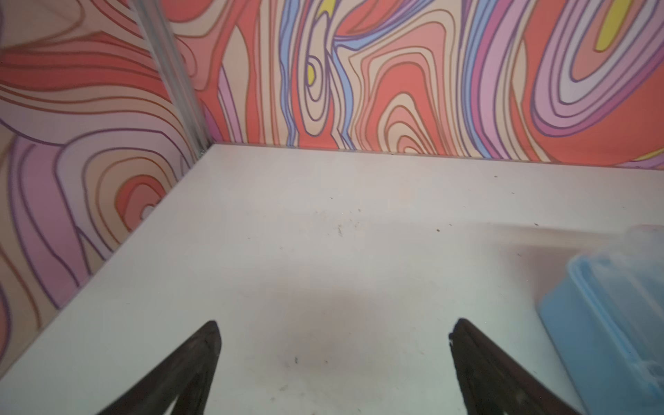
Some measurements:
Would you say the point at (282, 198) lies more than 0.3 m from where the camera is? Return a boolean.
True

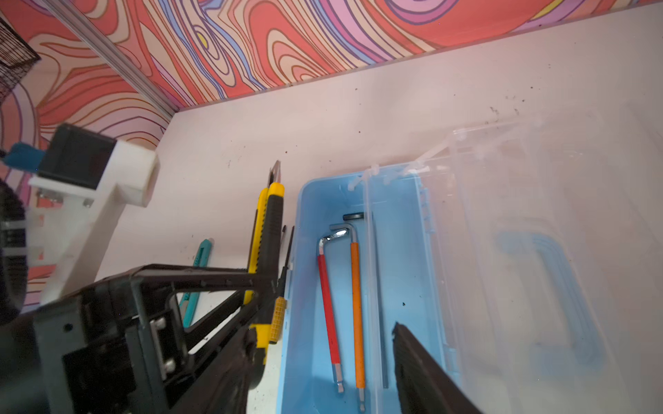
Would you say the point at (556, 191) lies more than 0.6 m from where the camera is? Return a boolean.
False

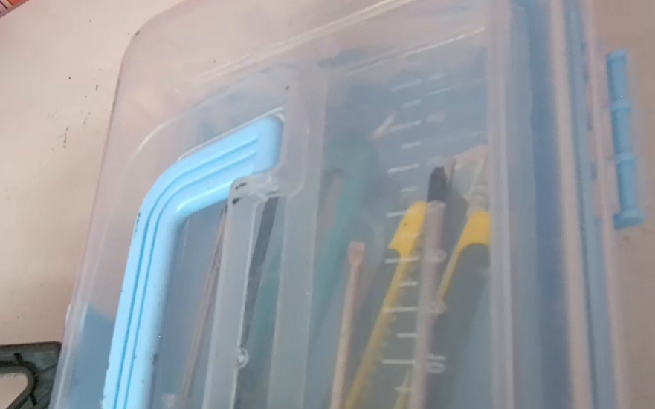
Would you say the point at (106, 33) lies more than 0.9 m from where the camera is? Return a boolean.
False

